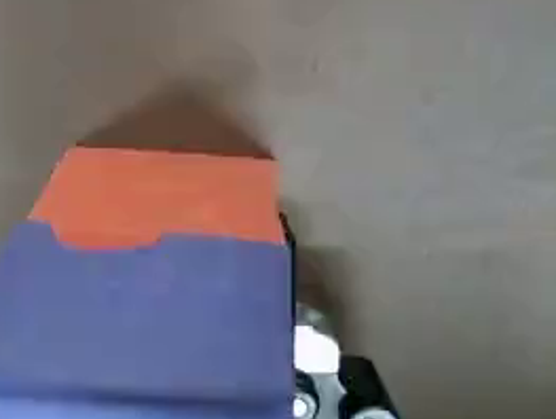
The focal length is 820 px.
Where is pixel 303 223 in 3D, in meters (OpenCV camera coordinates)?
(0.007, 0.004, 0.241)

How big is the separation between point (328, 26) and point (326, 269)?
72 mm

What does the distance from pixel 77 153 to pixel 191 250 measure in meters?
0.07

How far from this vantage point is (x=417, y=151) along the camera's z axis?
9.16 inches

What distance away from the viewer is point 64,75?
220 millimetres

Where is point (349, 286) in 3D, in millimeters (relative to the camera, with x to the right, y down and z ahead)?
(20, 22, 250)

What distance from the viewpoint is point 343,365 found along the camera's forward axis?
228mm

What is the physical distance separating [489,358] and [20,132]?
0.16m

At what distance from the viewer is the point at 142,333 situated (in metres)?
0.14

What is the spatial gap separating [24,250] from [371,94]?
107 mm

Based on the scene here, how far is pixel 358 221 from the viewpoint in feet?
0.79

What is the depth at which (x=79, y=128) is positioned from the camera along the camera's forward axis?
227 mm

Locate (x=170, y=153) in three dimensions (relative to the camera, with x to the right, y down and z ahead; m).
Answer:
(-0.031, -0.016, 0.229)

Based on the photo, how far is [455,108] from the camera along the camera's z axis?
0.23m

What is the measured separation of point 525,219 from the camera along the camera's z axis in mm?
242

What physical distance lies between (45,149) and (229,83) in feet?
0.18

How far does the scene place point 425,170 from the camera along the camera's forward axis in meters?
0.23
